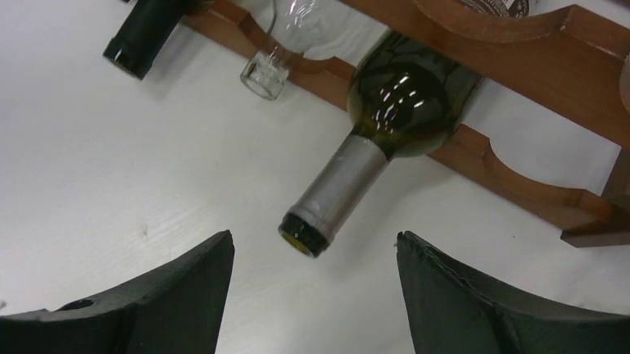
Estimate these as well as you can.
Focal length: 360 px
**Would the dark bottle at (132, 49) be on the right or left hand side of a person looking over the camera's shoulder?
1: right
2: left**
2: left

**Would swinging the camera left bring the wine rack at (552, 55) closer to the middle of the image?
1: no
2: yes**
1: no

